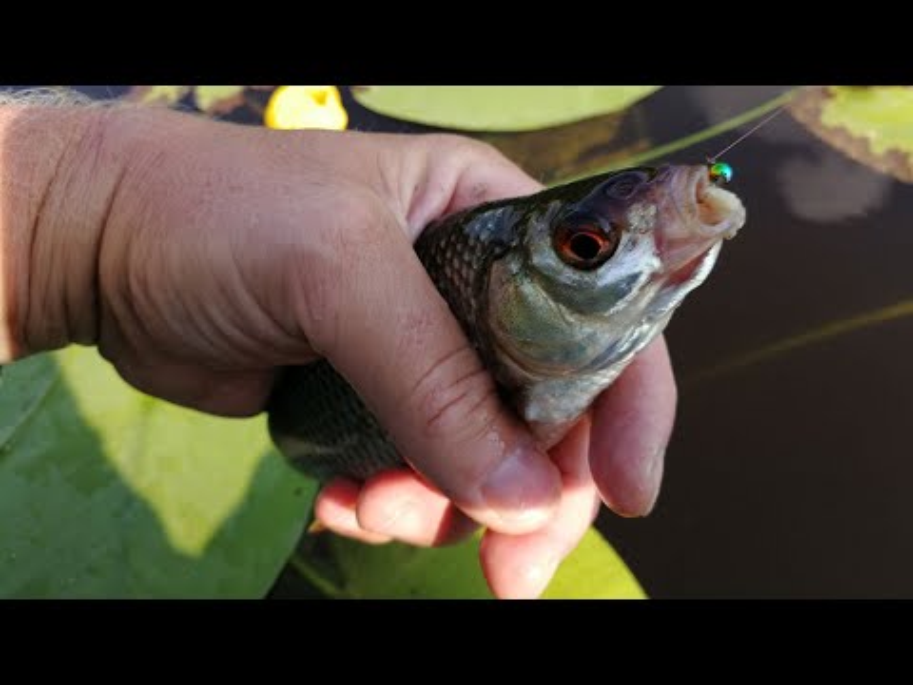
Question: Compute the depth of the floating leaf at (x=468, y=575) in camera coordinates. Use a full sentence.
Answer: The floating leaf at (x=468, y=575) lies at roughly 37.9cm from the camera.

